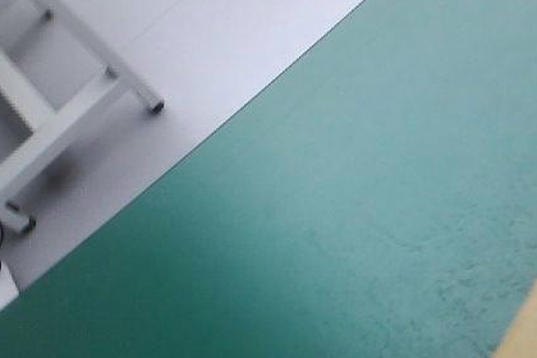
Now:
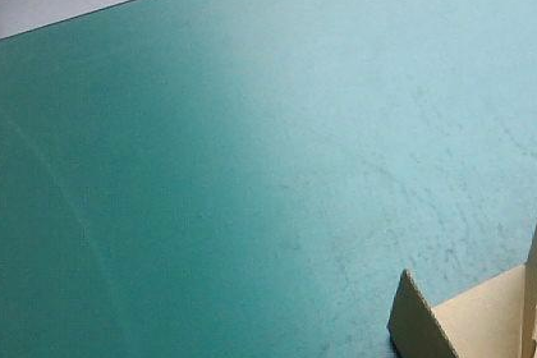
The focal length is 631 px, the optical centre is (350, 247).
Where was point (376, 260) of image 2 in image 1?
out of view
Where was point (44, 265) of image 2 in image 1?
out of view
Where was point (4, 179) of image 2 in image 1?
out of view
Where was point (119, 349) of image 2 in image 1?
out of view
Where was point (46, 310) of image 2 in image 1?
out of view
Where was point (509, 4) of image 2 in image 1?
[361, 130]
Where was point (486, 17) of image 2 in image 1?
[346, 149]
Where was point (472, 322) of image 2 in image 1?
out of view
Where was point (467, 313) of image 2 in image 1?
out of view
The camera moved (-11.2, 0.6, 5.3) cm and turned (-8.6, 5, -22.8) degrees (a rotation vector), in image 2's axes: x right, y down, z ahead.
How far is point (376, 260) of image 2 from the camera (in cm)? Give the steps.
In image 1: out of view, so can't triangulate
Estimated depth ~ 43.4 cm
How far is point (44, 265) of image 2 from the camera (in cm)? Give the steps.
In image 1: out of view, so can't triangulate
Estimated depth ~ 45.4 cm
